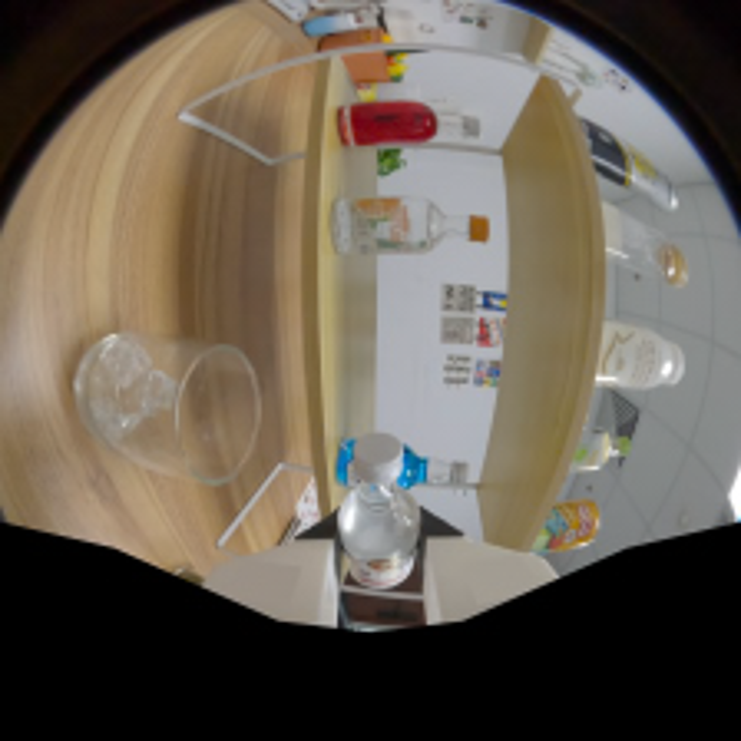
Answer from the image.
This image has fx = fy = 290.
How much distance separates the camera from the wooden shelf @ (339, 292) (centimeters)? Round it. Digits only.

19

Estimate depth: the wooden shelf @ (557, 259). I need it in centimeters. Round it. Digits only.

17

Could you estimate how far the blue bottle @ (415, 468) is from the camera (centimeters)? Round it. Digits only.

21

